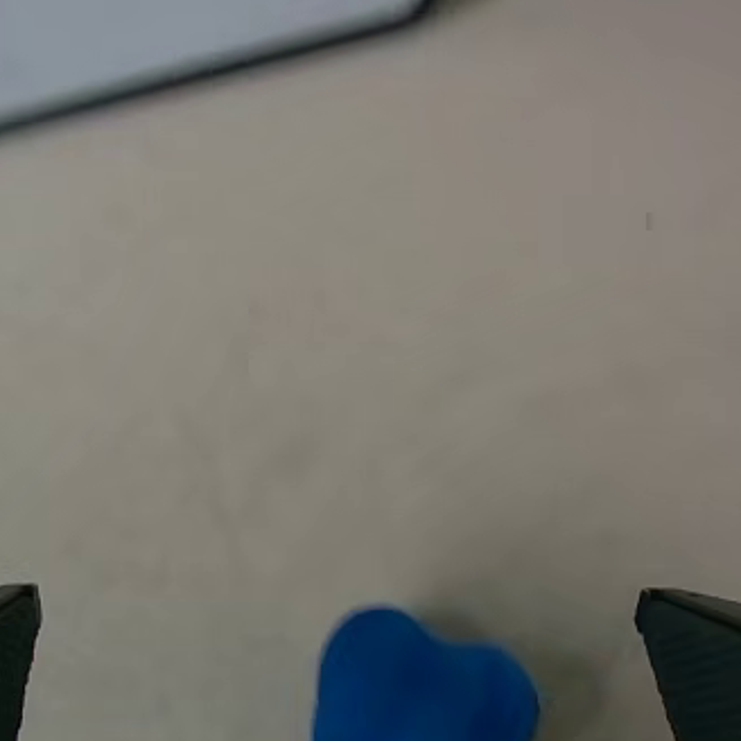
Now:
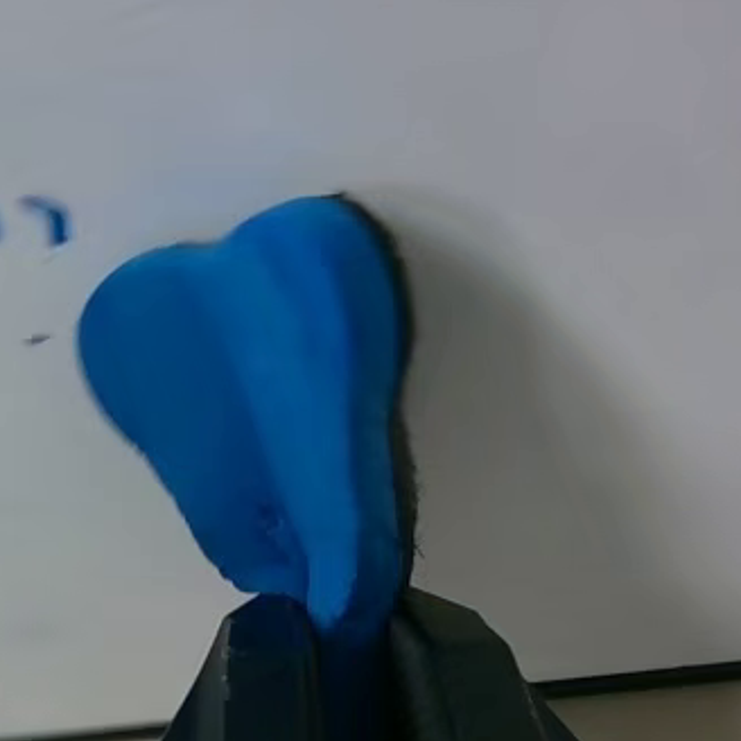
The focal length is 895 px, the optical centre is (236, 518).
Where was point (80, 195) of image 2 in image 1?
out of view
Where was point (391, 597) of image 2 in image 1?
on the gripper
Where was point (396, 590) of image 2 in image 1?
on the gripper
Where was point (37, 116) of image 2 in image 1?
out of view
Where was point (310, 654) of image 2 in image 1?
on the gripper
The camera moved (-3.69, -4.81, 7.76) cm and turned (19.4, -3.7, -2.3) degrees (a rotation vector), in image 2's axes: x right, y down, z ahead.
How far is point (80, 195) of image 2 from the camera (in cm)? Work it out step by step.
In image 1: out of view, so can't triangulate
Depth ≈ 9.7 cm
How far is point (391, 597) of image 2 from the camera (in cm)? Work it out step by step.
In image 1: it moves with the camera, so can't triangulate
Depth ≈ 8.8 cm
